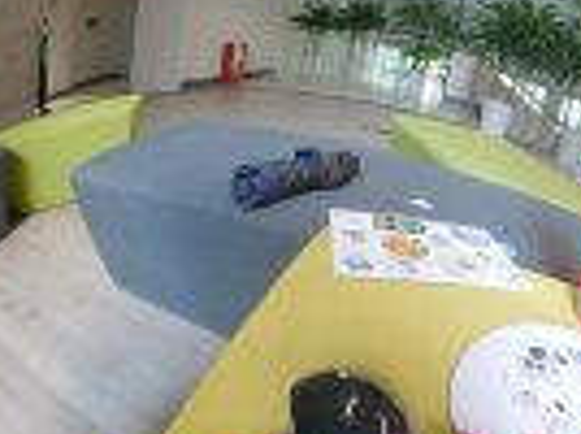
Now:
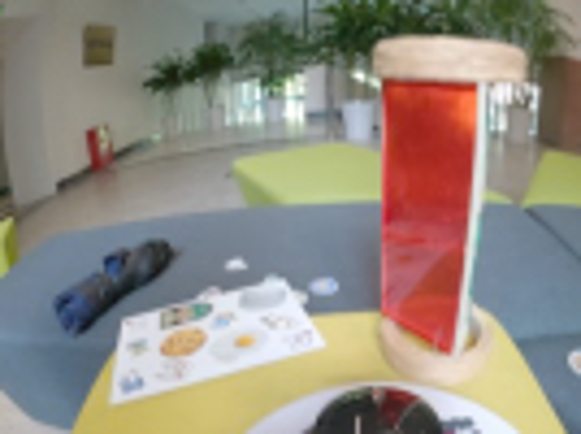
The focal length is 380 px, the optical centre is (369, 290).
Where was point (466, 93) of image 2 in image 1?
out of view
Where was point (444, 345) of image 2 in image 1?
out of view
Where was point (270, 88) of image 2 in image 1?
[415, 61]
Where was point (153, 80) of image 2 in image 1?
[302, 17]
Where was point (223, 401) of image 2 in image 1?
[455, 305]
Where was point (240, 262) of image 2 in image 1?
[424, 202]
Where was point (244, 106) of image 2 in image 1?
[384, 69]
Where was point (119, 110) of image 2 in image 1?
[260, 34]
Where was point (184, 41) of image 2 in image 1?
out of view
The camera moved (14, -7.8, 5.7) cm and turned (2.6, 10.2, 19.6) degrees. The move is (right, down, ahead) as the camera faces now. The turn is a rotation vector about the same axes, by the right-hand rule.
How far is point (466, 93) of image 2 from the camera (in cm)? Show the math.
Same point in image 1: out of view, so can't triangulate
Depth ≈ 19.7 cm
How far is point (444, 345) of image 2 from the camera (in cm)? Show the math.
Same point in image 1: out of view, so can't triangulate
Depth ≈ 29.5 cm
